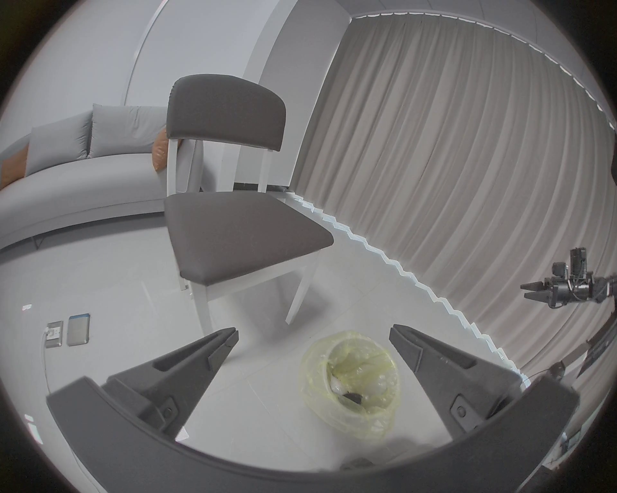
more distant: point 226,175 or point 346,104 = point 346,104
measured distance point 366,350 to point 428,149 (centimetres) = 158
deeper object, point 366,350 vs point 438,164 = point 438,164
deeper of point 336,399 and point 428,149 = point 428,149
